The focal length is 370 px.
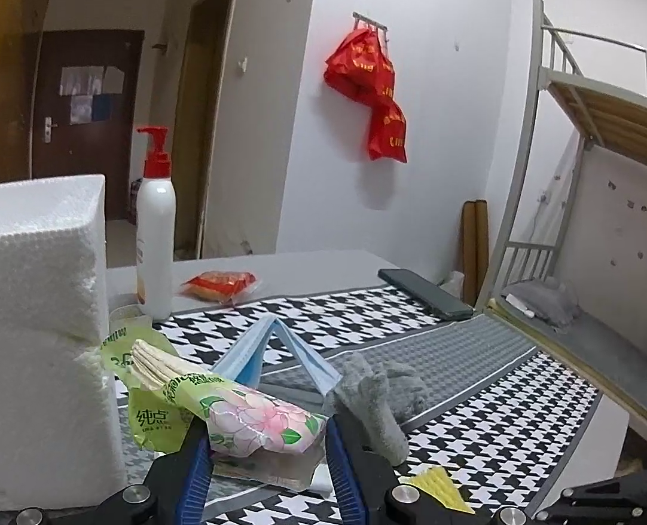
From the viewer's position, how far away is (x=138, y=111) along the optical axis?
3.162 m

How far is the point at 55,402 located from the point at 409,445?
0.797 ft

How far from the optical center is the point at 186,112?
2.484m

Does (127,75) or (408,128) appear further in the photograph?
(127,75)

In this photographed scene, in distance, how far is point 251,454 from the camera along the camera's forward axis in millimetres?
98

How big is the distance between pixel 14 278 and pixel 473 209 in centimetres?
253.3

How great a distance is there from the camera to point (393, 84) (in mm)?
1455

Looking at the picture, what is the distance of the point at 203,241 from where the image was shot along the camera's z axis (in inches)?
86.56

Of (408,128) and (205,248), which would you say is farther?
(205,248)

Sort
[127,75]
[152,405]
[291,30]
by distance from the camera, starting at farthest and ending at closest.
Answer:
1. [127,75]
2. [291,30]
3. [152,405]

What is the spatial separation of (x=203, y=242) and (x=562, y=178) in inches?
91.56

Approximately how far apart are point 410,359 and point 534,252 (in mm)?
1717

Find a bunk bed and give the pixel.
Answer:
[625, 153]

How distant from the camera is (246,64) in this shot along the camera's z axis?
65.15 inches

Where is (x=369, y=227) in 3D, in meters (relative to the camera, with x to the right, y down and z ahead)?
(0.231, -0.177, 1.818)

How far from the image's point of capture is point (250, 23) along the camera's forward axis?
5.252ft

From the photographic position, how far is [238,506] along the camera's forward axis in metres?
0.174

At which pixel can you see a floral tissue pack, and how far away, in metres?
(249, 415), 0.097 metres

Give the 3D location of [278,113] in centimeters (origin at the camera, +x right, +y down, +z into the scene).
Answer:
(-16.5, -63.1, 145.4)
